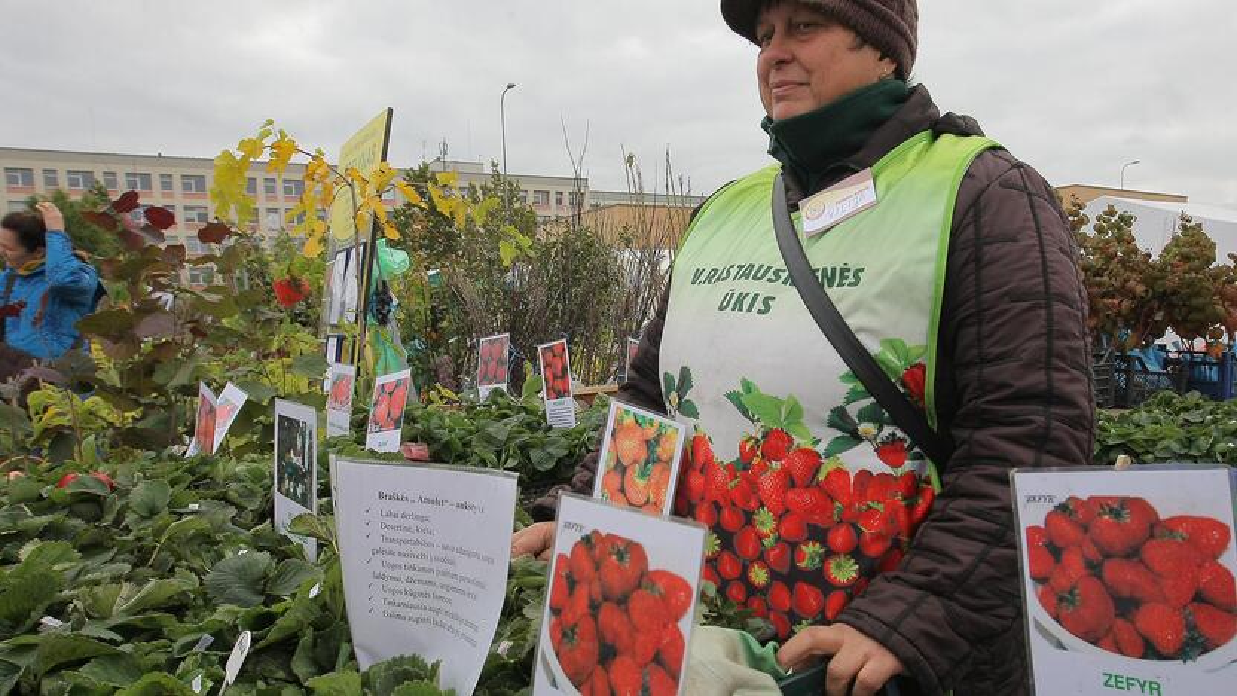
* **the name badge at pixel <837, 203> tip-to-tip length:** 9.0 cm
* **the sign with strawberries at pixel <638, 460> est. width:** 9.9 cm
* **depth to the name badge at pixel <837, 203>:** 110.8 cm
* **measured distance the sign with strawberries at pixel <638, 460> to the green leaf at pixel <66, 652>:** 62.0 cm
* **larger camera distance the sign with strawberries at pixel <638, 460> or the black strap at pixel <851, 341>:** The sign with strawberries
